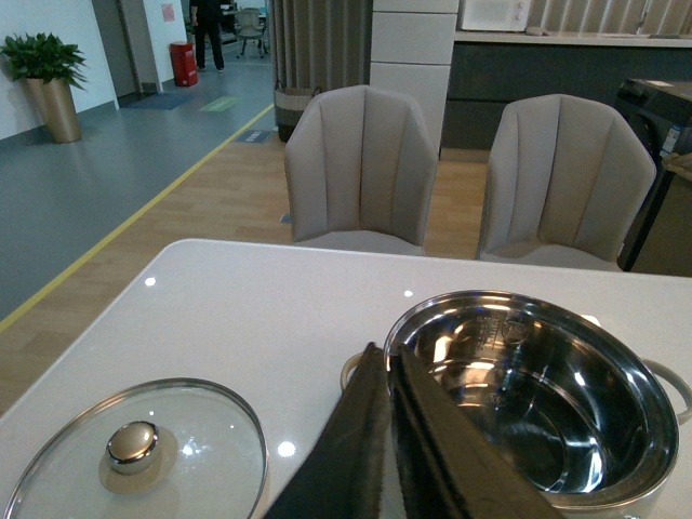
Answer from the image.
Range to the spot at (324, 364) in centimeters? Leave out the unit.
59
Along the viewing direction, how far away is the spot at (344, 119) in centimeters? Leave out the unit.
137
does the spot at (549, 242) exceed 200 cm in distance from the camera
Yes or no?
No.
